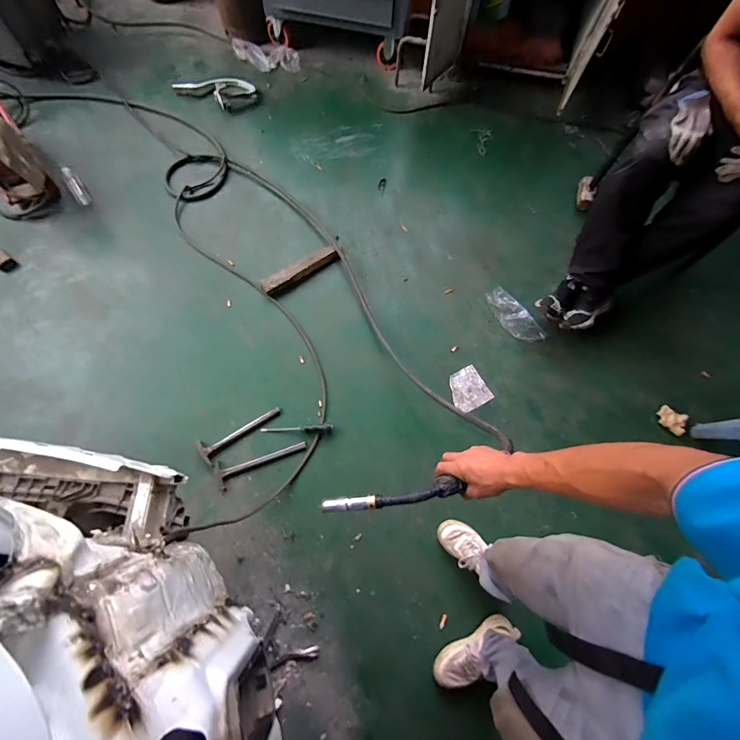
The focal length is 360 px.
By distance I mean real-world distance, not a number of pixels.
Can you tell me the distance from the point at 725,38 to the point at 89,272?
8.507ft

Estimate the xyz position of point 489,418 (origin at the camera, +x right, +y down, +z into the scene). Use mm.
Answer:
(472, 193, 1398)

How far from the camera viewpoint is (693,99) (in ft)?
4.002

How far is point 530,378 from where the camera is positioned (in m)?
1.426

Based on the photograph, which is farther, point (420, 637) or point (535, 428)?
point (535, 428)

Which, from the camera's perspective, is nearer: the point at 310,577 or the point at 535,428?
the point at 310,577

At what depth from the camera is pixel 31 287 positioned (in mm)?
1522

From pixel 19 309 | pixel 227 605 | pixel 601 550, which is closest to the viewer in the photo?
pixel 601 550

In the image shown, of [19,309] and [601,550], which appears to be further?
[19,309]

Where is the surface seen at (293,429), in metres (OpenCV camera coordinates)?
(-0.282, 0.221, 1.312)

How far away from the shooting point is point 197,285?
1517 millimetres

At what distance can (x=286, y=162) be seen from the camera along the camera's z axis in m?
1.805

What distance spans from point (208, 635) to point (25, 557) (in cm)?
27.8

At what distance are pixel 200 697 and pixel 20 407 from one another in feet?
4.611

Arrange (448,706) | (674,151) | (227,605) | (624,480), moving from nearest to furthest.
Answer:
(624,480)
(227,605)
(448,706)
(674,151)

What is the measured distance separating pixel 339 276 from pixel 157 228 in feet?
2.855

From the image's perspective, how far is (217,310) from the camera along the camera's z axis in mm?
1469

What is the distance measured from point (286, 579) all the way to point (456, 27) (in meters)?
2.875

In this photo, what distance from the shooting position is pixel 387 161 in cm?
187.4

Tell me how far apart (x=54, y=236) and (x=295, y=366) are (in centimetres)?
129.9

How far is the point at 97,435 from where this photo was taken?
1251 mm

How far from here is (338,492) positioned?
126.7 cm

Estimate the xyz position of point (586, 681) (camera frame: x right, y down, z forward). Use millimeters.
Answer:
(325, 469, 534)
